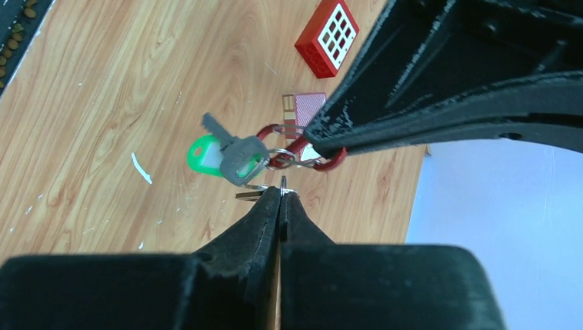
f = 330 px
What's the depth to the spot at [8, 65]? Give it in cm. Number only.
23.1
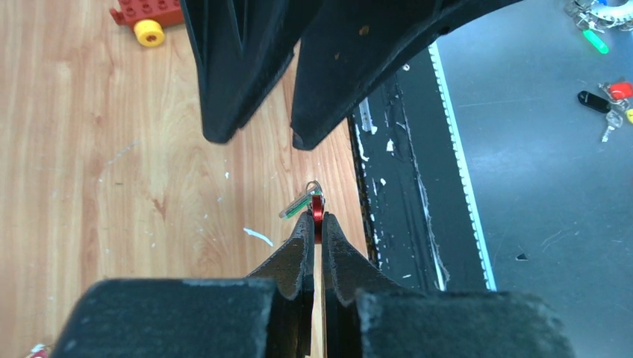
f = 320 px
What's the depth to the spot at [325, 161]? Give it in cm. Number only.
35.7
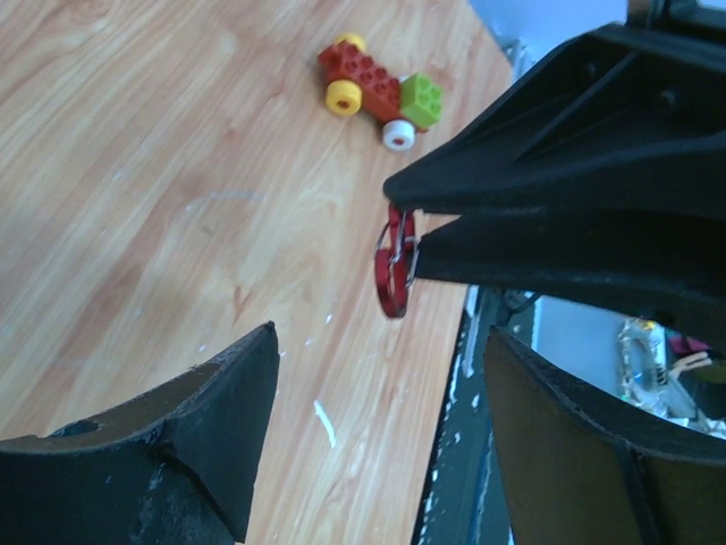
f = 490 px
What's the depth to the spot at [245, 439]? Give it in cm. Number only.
11.5
